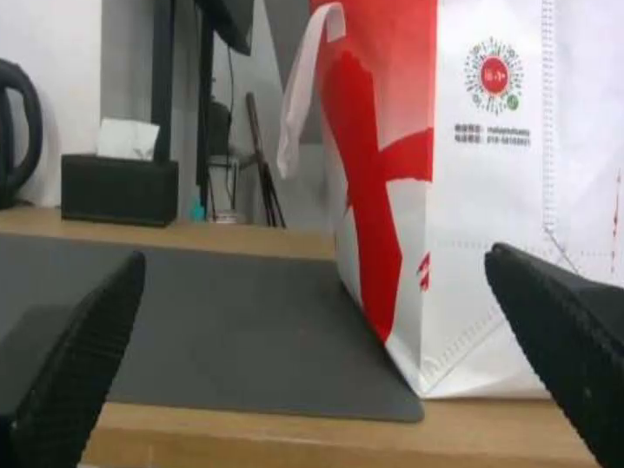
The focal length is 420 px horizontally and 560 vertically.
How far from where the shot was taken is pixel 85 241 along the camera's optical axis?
644 millimetres

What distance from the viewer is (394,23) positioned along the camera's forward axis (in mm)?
324

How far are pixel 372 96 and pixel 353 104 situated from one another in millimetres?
23

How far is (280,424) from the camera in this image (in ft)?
0.909

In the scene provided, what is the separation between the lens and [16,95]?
0.833m

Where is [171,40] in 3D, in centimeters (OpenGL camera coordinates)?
(-33.3, 34.6, -96.5)

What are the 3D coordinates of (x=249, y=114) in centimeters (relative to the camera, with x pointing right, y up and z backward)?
(-41.6, 60.1, -277.8)

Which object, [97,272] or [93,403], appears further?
[97,272]

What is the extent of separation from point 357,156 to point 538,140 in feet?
0.442

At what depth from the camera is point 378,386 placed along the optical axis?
334 millimetres

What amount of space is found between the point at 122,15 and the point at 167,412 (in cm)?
87.6

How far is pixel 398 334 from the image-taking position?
0.345 metres

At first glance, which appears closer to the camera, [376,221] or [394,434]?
[394,434]

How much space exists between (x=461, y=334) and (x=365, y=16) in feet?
0.663

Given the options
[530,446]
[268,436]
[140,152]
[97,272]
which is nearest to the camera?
[268,436]

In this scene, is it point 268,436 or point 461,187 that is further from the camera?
point 461,187

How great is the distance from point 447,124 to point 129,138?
703 millimetres

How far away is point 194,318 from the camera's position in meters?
0.421

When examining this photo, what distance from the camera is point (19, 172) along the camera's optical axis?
798 mm

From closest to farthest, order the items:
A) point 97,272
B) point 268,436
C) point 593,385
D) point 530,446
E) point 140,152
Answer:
1. point 593,385
2. point 268,436
3. point 530,446
4. point 97,272
5. point 140,152

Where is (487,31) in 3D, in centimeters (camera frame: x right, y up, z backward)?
(12.8, 11.1, -31.2)

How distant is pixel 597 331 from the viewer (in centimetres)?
8.6

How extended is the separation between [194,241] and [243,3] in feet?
2.749
